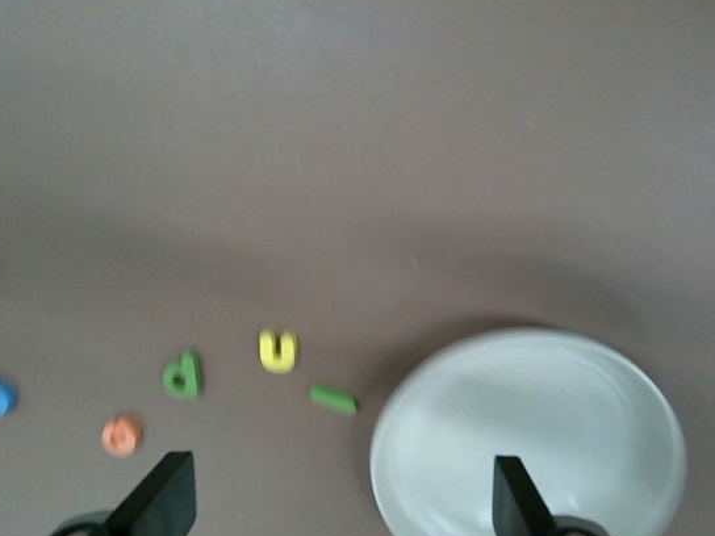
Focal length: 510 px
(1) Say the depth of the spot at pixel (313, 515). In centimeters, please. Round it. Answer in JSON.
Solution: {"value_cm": 38}
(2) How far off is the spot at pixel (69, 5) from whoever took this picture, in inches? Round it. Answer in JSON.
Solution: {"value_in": 13}
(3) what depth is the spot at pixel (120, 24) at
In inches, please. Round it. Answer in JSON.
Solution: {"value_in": 12}
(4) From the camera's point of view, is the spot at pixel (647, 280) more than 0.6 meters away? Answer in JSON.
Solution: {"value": false}
